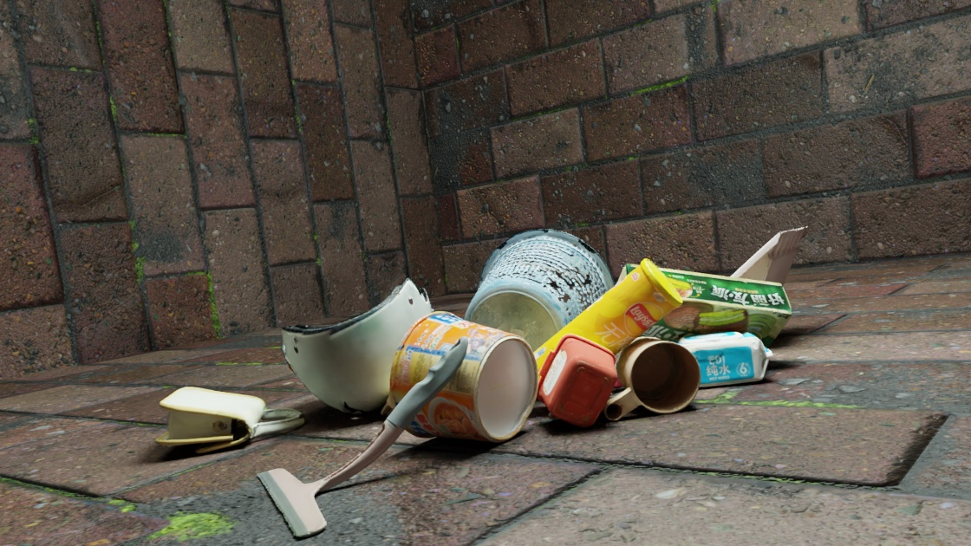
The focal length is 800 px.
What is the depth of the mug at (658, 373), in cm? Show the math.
Edges: (617, 375), (700, 375)
Physical size parallel to the image plane ≈ 10.1 cm
Size in the image = 700 − 617 = 83 px
Depth = focal length × physical size ÷ size in the image = 800 × 10.1 ÷ 83 = 97.3 cm
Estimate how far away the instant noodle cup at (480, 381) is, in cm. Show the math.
Edges: (390, 376), (538, 376)
Physical size parallel to the image plane ≈ 16.9 cm
Size in the image = 538 − 390 = 148 px
Depth = focal length × physical size ÷ size in the image = 800 × 16.9 ÷ 148 = 91.4 cm
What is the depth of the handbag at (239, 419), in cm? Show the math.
Edges: (159, 402), (303, 424)
Physical size parallel to the image plane ≈ 19.7 cm
Size in the image = √((303 − 159)² + (424 − 402)²) = 146 px
Depth = focal length × physical size ÷ size in the image = 800 × 19.7 ÷ 146 = 107.9 cm
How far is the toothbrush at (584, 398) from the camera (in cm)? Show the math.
Edges: (547, 407), (612, 395)
Physical size parallel to the image plane ≈ 8.5 cm
Size in the image = √((612 − 547)² + (407 − 395)²) = 66 px
Depth = focal length × physical size ÷ size in the image = 800 × 8.5 ÷ 66 = 103.0 cm
